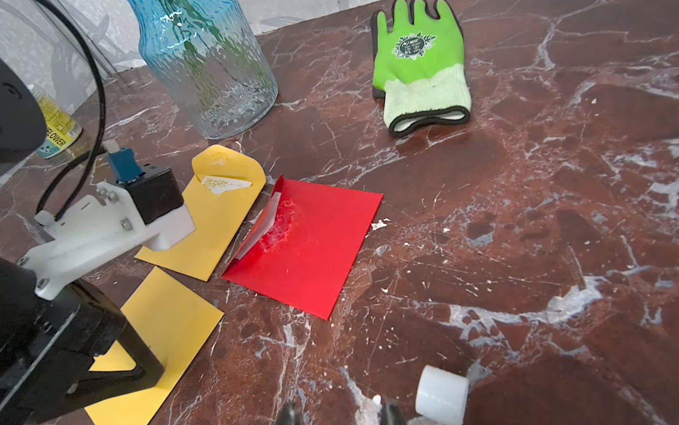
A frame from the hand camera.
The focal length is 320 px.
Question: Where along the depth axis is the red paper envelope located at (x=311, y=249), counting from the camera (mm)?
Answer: 267 mm

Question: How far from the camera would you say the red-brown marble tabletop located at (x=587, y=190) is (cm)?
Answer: 22.4 cm

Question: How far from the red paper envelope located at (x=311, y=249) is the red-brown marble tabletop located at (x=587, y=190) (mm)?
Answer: 202 mm

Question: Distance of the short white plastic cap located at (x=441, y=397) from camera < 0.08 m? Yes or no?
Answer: No

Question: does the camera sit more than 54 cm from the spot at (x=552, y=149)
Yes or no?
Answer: No

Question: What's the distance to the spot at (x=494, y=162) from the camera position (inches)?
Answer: 10.4 in

